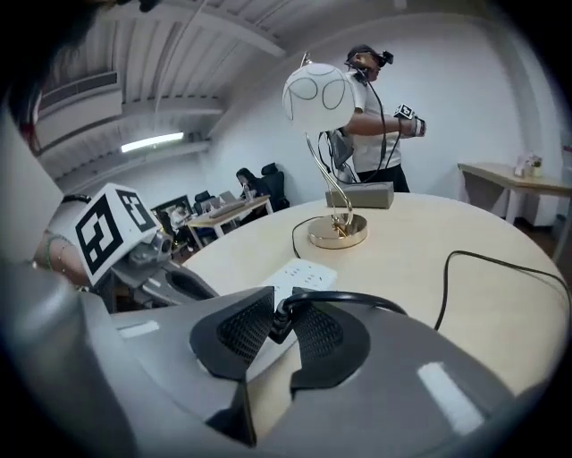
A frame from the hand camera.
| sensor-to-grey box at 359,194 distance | 422 mm. |
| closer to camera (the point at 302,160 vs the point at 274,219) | The point at 274,219. |
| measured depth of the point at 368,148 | 608 mm. |
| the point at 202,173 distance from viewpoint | 3106 mm. |
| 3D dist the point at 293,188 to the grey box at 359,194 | 1609 mm. |
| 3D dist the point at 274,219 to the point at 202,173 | 3597 mm. |
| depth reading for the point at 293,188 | 1963 mm. |
